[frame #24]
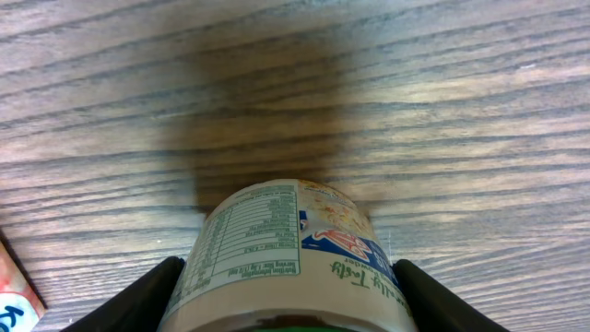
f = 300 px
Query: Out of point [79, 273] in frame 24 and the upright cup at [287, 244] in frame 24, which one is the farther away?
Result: point [79, 273] in frame 24
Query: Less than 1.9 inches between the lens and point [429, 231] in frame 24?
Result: no
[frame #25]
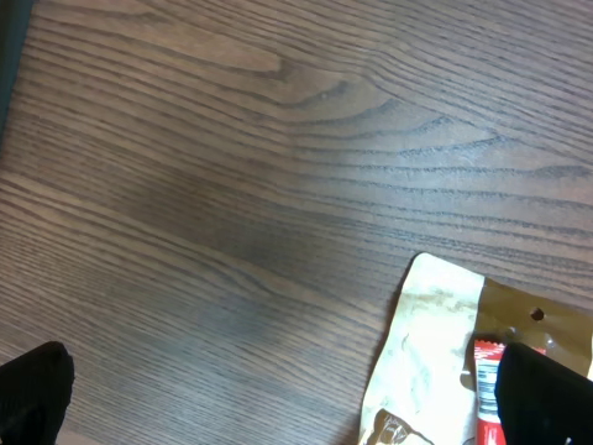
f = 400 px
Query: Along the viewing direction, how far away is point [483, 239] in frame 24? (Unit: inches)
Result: 4.7 inches
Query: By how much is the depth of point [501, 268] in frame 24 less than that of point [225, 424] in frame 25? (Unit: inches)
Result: 5.6 inches
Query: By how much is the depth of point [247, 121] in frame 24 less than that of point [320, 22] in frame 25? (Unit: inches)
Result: 5.2 inches
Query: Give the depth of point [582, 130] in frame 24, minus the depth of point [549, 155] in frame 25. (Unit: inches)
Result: -5.2 inches
